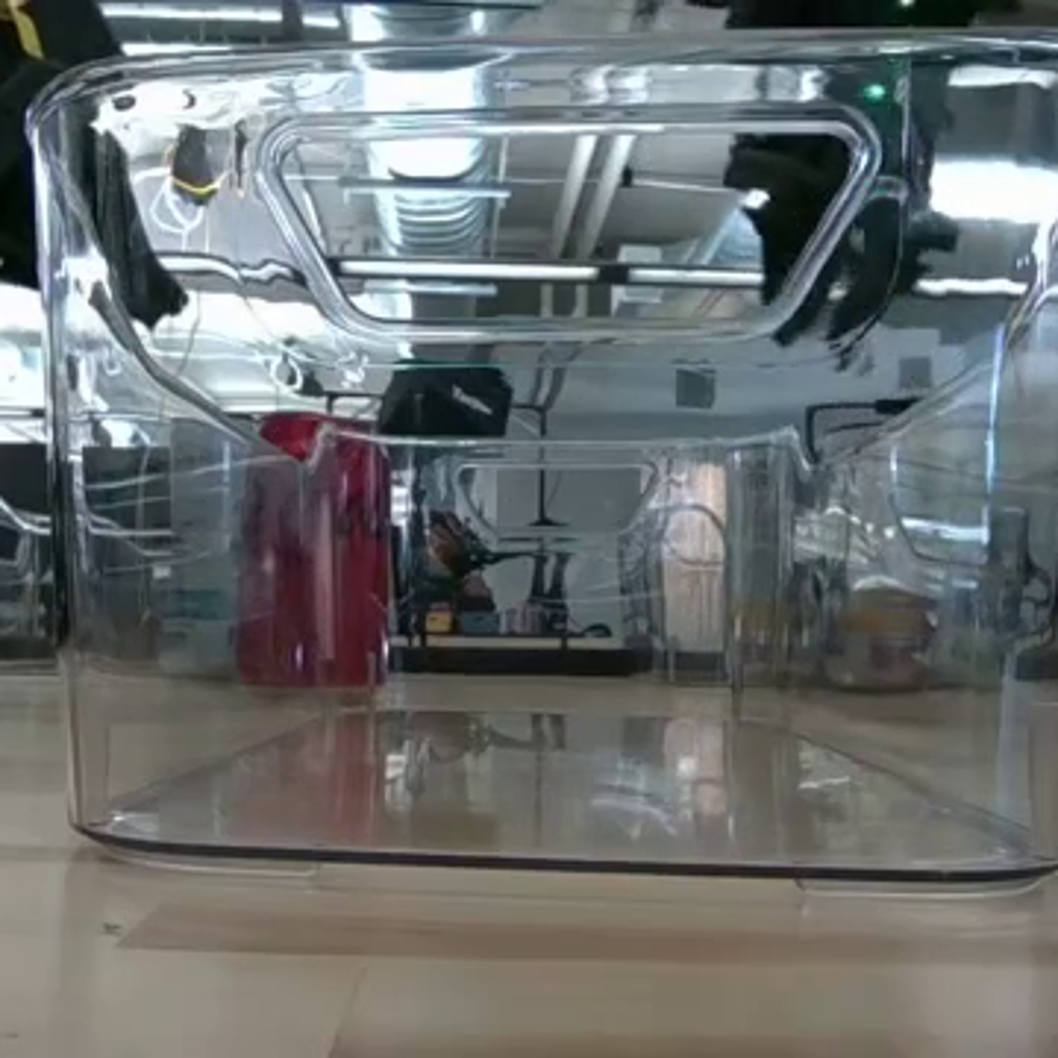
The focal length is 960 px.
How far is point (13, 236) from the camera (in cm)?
37.0
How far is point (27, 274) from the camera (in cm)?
45.3
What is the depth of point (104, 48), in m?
0.41
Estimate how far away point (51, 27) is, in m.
0.40
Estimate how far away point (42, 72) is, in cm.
33.8
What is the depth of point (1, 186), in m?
0.34
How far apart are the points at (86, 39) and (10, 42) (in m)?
0.03
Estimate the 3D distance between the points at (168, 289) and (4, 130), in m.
0.10
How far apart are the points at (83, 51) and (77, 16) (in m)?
0.01
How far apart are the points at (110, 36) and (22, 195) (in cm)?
9.5
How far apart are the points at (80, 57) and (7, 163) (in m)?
0.10
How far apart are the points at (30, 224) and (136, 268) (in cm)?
4.6
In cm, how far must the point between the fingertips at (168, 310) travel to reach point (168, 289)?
3.1
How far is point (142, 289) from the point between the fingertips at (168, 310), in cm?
3.7
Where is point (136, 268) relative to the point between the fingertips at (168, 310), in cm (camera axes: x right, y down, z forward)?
-0.1, -0.8, -4.1
